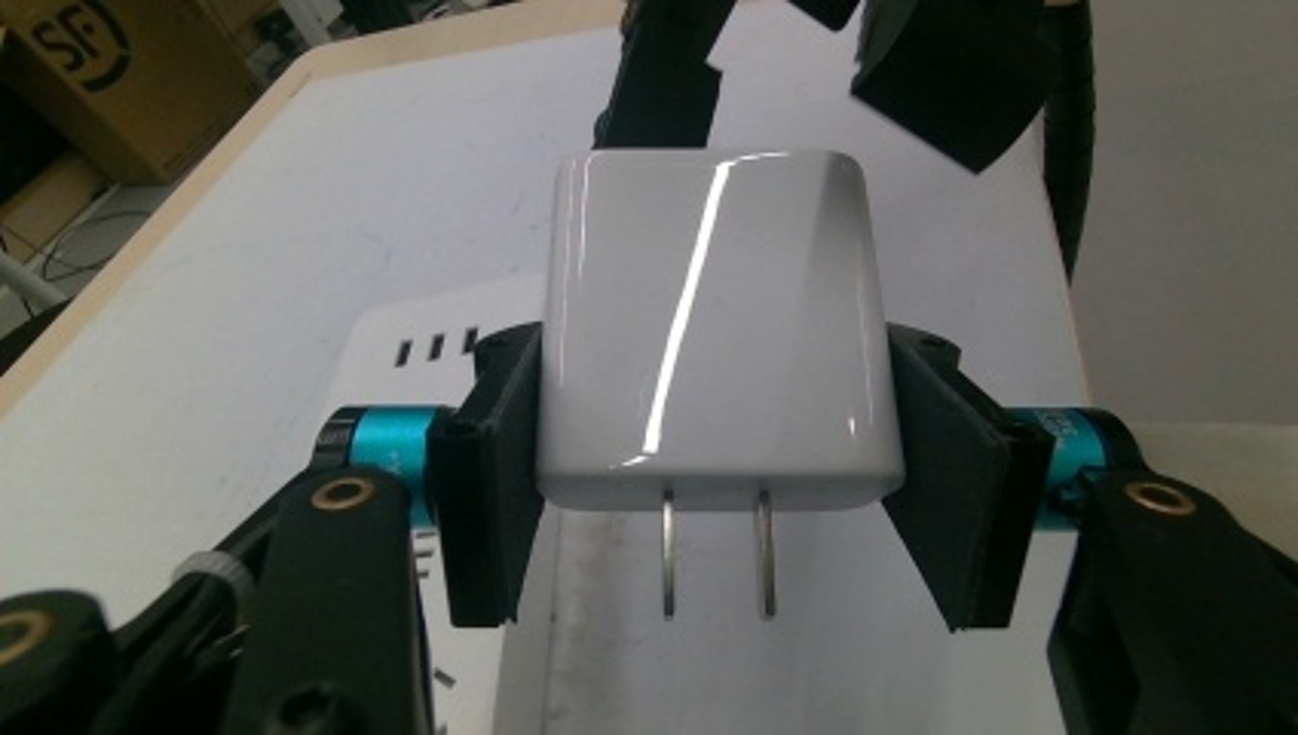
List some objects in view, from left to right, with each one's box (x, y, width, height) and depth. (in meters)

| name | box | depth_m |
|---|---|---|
| brown cardboard box | [0, 0, 260, 184] | 2.220 |
| brown cardboard box | [0, 153, 110, 107] | 2.223 |
| white power strip | [328, 276, 229, 459] | 0.169 |

